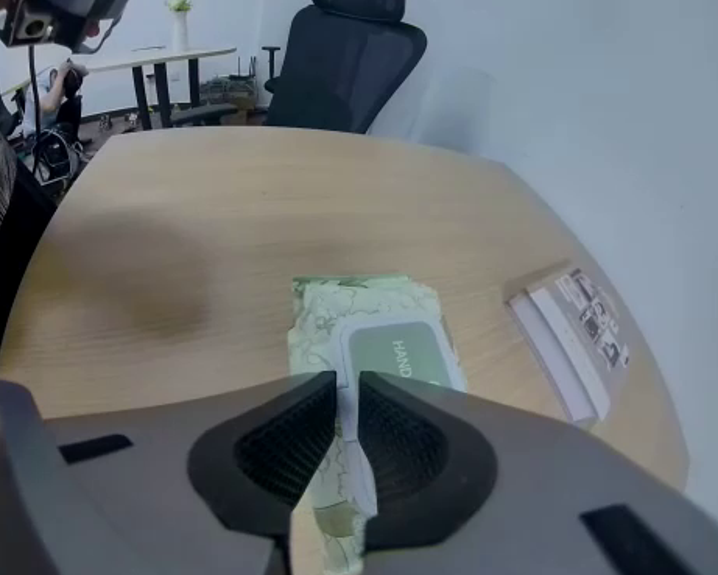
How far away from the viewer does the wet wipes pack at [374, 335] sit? ~12.4 cm
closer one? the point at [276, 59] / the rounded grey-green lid the rounded grey-green lid
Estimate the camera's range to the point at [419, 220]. ~30.6 cm
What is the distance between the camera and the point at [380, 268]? ~24.0 cm
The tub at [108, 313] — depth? The camera can't see the tub from here.
